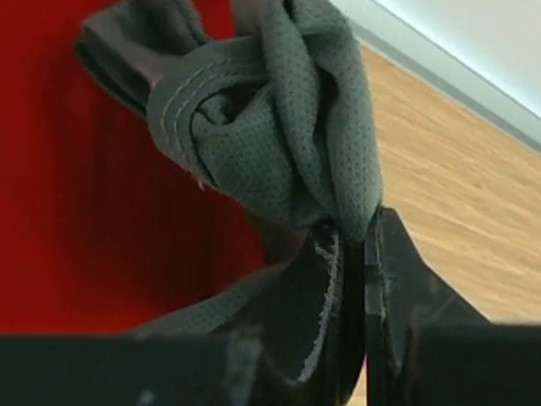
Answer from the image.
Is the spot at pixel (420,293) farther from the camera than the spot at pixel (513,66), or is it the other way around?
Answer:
Looking at the spot at pixel (420,293) and the spot at pixel (513,66), the one further back is the spot at pixel (513,66).
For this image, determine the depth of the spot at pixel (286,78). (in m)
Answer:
The camera is separated from the spot at pixel (286,78) by 0.135 m.
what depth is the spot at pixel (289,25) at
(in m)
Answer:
From where the picture was taken, the spot at pixel (289,25) is about 0.137 m away.
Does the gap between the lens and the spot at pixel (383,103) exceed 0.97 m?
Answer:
no
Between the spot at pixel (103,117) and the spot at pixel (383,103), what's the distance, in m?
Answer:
The distance of the spot at pixel (103,117) from the spot at pixel (383,103) is about 0.241 m.
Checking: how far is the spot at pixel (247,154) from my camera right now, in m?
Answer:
The spot at pixel (247,154) sits 0.139 m from the camera.
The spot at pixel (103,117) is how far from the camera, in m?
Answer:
From the viewpoint of this photo, the spot at pixel (103,117) is 0.294 m away.
